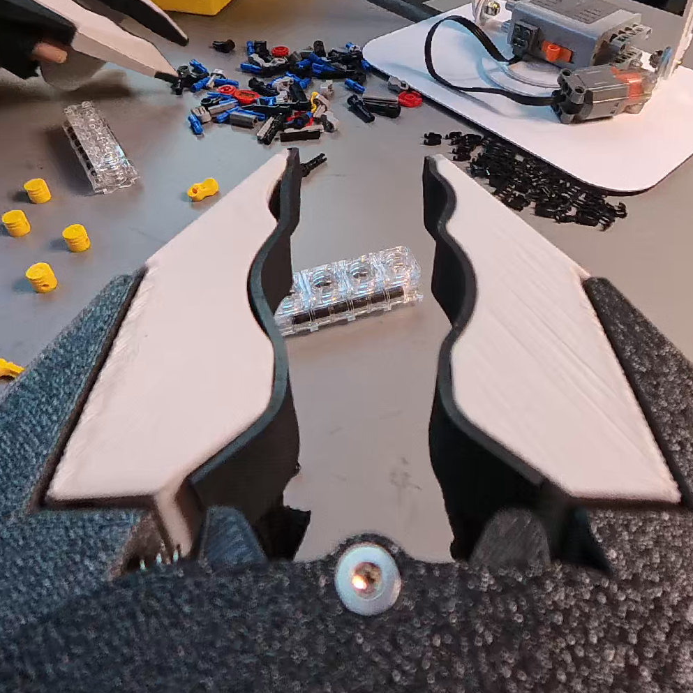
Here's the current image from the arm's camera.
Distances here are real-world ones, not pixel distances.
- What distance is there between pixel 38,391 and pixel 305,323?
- About 15.8 centimetres.
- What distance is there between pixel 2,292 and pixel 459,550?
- About 21.6 centimetres.
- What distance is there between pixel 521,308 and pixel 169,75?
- About 32.7 centimetres.
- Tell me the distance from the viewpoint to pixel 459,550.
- About 19.2 centimetres.
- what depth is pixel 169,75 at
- About 33.2 centimetres.
